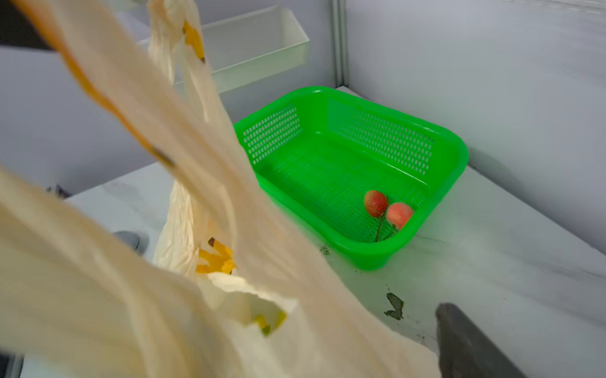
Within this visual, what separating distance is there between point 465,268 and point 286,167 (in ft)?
1.14

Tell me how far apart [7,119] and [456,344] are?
2.582 feet

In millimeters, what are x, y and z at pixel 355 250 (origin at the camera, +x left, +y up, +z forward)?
(-60, -62, 338)

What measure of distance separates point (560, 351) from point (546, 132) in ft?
0.86

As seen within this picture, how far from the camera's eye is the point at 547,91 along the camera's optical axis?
372 millimetres

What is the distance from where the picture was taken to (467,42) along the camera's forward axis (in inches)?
17.52

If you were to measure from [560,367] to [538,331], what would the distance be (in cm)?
3.4

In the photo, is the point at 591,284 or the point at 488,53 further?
the point at 488,53

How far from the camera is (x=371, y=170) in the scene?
551 millimetres

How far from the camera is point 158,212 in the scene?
0.57m

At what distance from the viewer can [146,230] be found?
545 millimetres

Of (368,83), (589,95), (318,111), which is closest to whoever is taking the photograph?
(589,95)

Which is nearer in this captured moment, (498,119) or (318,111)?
(498,119)

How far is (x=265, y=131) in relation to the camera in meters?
0.59

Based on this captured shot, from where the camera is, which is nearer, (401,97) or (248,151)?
(248,151)

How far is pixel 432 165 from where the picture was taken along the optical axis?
479 millimetres

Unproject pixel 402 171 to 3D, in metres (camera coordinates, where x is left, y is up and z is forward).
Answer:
(-0.184, 0.033, 0.531)

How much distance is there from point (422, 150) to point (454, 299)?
22.0 cm

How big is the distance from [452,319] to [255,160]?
535 mm

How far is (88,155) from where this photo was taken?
67.0 centimetres

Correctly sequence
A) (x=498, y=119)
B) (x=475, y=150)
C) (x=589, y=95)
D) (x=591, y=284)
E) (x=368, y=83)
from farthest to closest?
(x=368, y=83), (x=475, y=150), (x=498, y=119), (x=591, y=284), (x=589, y=95)

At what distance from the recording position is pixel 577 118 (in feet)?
1.17

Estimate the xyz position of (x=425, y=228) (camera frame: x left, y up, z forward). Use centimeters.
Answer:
(-19.1, -5.5, 45.4)
